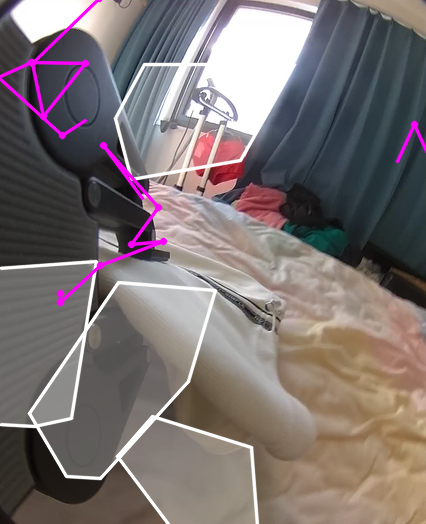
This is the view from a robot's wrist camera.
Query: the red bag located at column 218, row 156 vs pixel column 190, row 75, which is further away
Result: The farther one is pixel column 190, row 75.
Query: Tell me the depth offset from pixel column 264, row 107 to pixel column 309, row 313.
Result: Depth difference is -1.09 metres.
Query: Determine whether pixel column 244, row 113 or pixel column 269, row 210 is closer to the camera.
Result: Pixel column 269, row 210, I think.
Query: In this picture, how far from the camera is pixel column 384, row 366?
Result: That's 0.28 metres.
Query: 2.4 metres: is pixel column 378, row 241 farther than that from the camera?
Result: No.
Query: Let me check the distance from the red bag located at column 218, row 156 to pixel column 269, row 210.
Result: Straight line: 0.40 metres.
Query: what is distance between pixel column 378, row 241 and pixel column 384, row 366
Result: Roughly 1.37 metres in a straight line.
